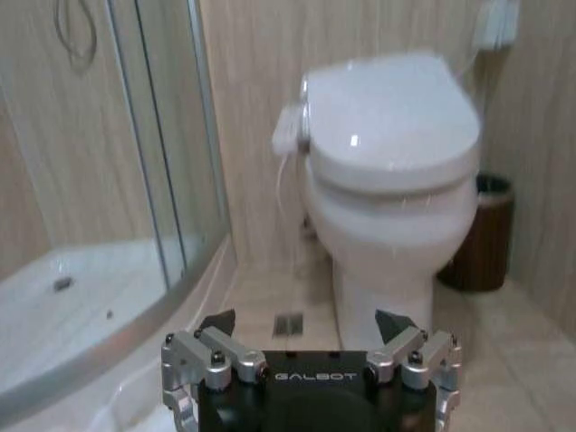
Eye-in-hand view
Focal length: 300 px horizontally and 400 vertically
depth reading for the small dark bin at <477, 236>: 897 mm
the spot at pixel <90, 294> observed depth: 1084 mm
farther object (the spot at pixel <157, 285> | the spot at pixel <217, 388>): The spot at pixel <157, 285>
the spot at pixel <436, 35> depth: 1042 mm
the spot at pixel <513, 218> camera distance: 935 mm
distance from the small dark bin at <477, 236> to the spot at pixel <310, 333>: 569 mm
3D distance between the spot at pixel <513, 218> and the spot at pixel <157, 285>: 1216 mm
